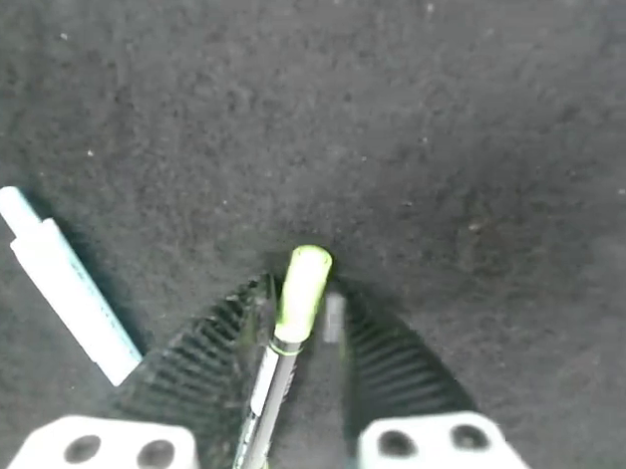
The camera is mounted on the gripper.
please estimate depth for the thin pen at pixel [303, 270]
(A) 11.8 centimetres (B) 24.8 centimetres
A
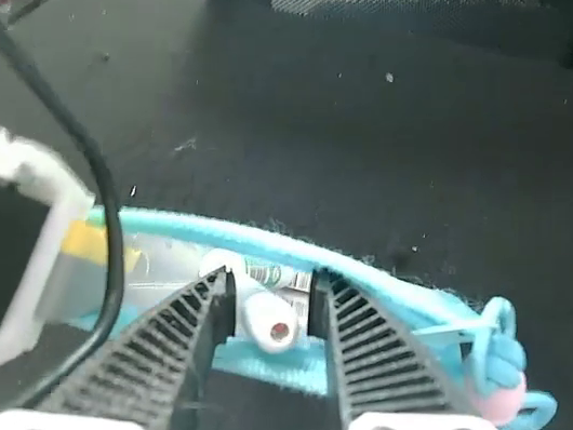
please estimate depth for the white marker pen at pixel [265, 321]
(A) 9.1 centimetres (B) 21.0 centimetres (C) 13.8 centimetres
C
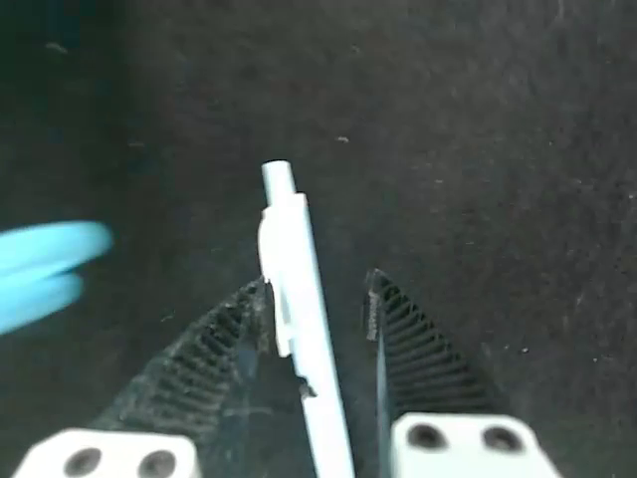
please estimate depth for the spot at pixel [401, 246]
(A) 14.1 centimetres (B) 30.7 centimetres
A
